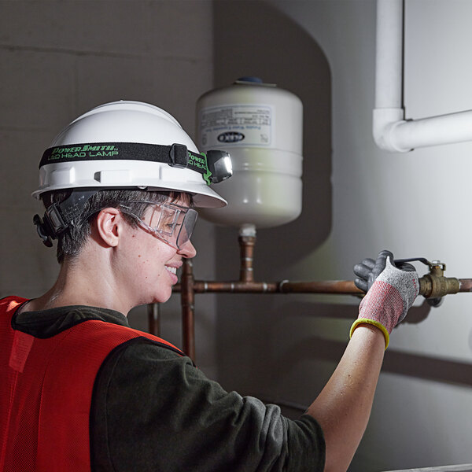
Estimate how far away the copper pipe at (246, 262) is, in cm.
200.6
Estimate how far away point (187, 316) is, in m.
1.986
